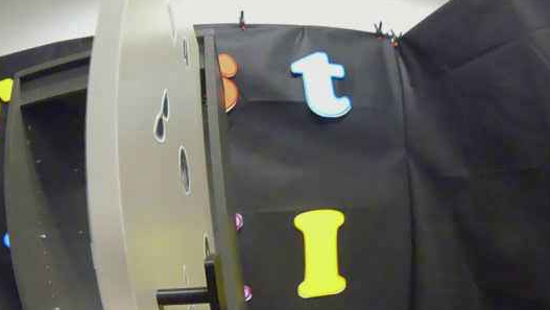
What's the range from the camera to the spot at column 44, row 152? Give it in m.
0.596 metres
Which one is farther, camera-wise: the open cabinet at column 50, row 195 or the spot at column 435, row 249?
The spot at column 435, row 249
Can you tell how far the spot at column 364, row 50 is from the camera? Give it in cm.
129.5 centimetres
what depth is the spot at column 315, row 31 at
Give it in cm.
127.7 centimetres
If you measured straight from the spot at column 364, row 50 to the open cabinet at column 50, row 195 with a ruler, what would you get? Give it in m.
1.214 metres
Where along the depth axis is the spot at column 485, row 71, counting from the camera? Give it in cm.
85.8 centimetres
